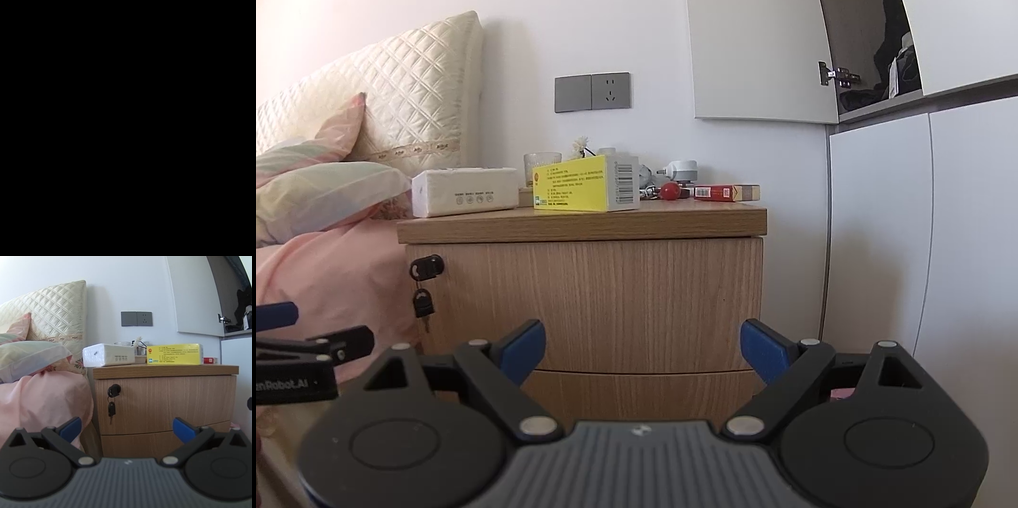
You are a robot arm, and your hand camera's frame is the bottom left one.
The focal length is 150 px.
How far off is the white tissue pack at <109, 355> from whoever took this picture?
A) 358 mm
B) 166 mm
A) 358 mm
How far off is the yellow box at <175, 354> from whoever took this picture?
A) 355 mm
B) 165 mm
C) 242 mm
A) 355 mm
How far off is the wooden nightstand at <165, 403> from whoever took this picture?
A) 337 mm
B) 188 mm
A) 337 mm
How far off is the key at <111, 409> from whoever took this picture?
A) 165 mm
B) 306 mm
B) 306 mm
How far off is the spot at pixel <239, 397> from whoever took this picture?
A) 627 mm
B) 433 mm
A) 627 mm
